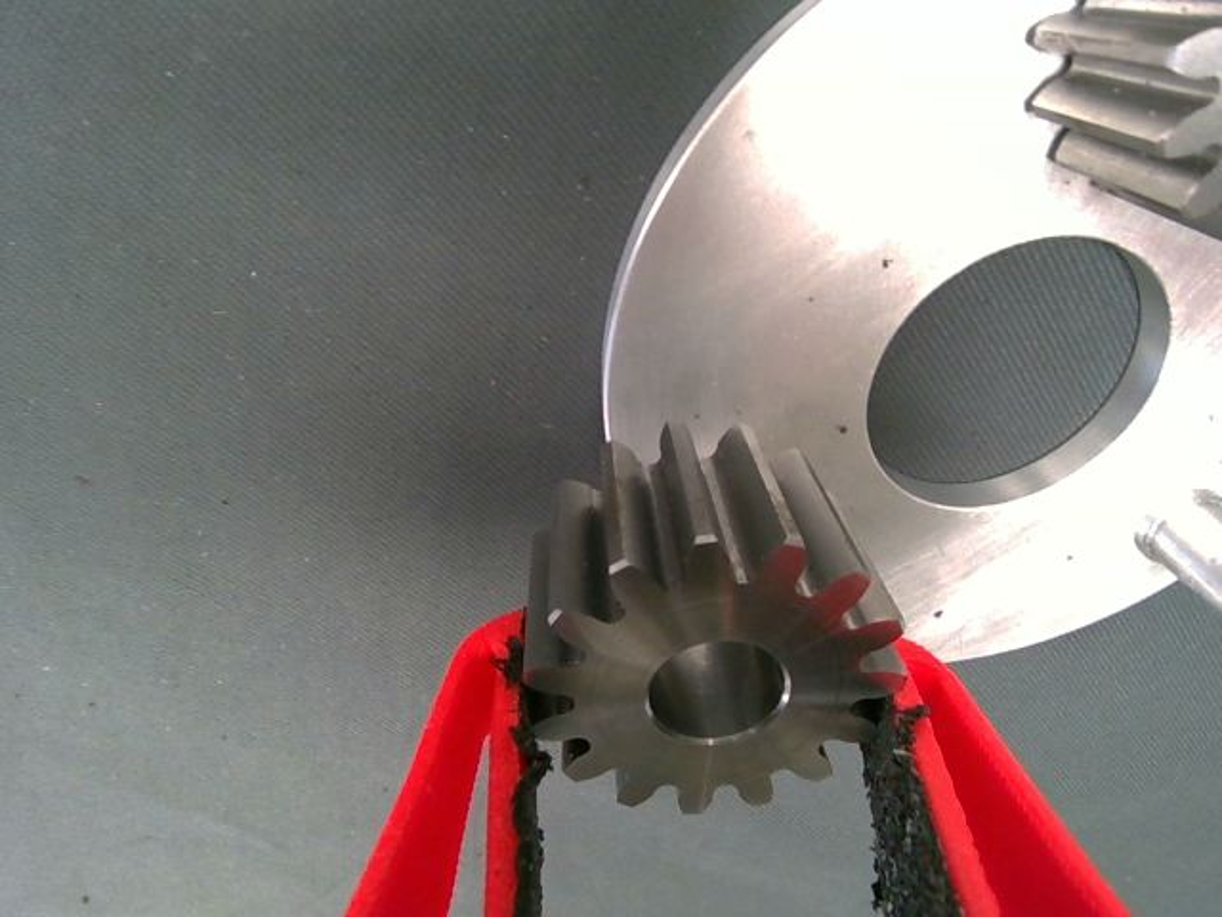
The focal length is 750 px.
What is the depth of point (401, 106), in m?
0.098
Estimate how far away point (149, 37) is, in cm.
9.2
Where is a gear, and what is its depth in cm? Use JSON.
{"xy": [711, 629], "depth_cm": 7.6}
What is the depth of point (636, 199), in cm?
10.8
